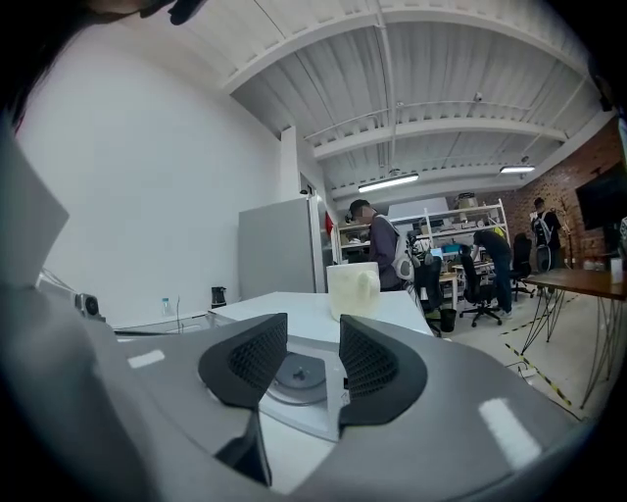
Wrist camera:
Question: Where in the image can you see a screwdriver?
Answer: not in the image

